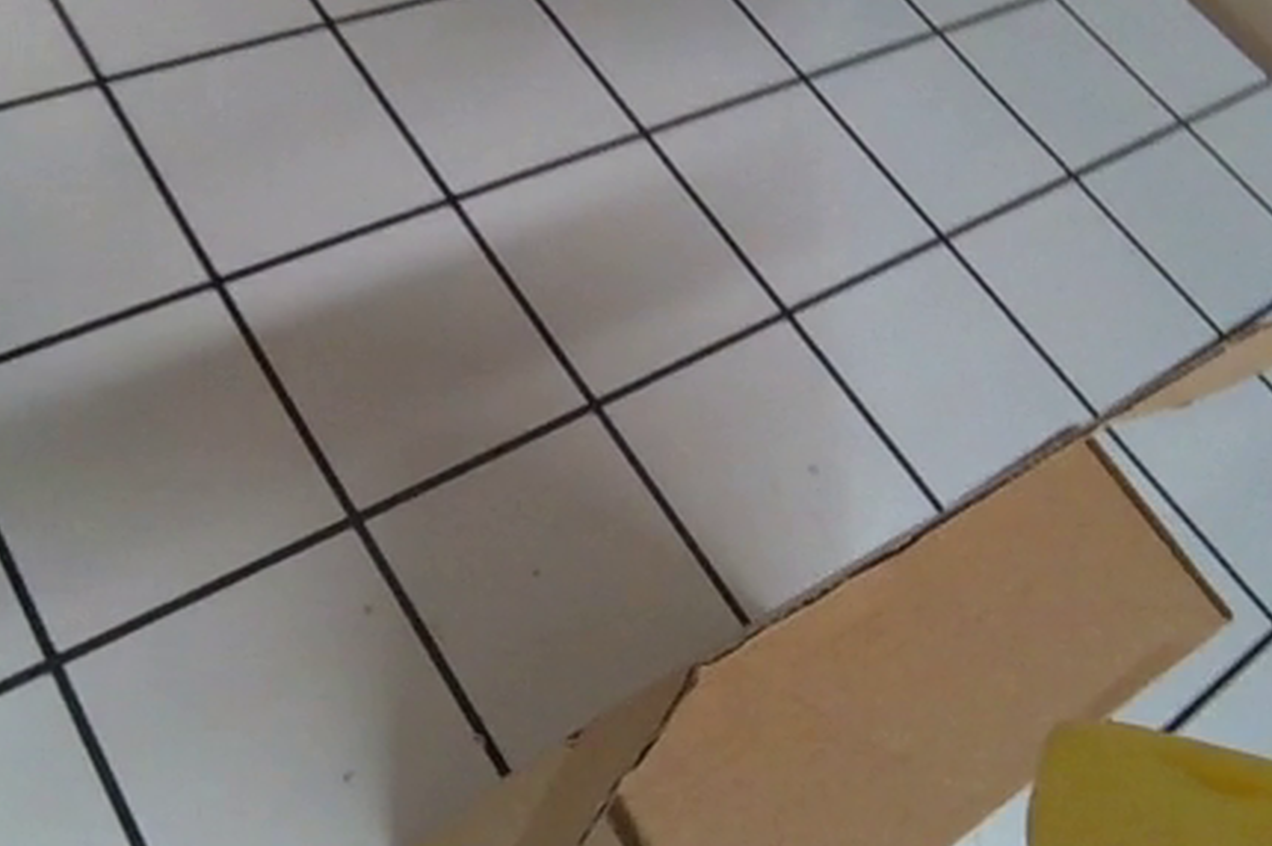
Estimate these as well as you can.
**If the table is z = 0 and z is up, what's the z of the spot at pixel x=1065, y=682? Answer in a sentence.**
Measured up from the table, the spot at pixel x=1065, y=682 is at 15.1 centimeters.

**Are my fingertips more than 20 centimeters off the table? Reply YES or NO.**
YES.

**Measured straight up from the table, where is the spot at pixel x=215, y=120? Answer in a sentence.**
Relative to the table, the height of the spot at pixel x=215, y=120 is 0.0 centimeters.

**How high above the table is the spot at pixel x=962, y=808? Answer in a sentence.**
Measured up from the table, the spot at pixel x=962, y=808 is at 15.1 centimeters.

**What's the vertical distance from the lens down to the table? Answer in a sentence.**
The lens's height over the table is 34.9 centimeters.

